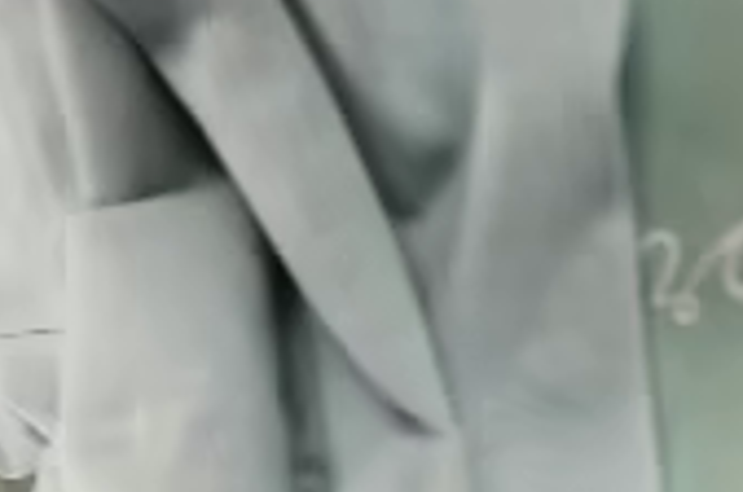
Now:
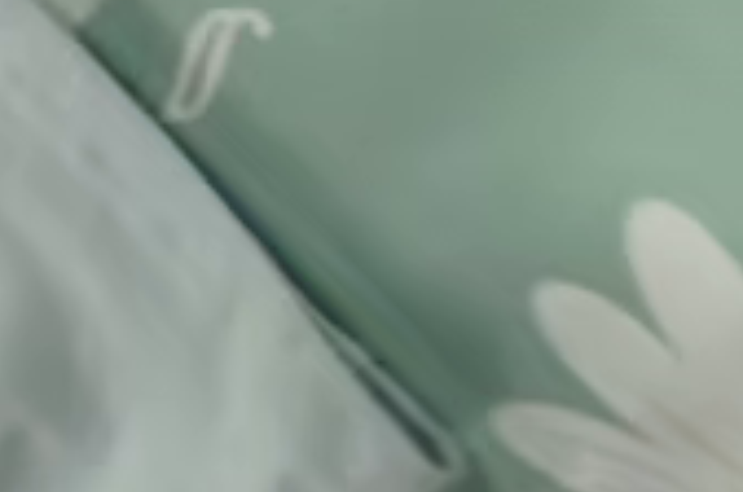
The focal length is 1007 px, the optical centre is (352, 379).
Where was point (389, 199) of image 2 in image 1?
out of view
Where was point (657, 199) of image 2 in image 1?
out of view
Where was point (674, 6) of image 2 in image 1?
out of view
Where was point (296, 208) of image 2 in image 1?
out of view
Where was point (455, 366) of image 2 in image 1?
out of view
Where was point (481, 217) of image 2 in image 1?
out of view
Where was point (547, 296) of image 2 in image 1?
out of view
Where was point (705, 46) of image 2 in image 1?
out of view
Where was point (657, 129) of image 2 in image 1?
out of view
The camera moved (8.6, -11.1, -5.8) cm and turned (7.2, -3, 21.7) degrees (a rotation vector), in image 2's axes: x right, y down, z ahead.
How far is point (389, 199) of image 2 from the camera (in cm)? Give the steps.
Match in image 1: out of view, so can't triangulate
Depth by eye ≈ 16.6 cm
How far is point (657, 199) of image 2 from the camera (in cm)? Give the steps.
Match in image 1: out of view, so can't triangulate
Depth by eye ≈ 14.5 cm
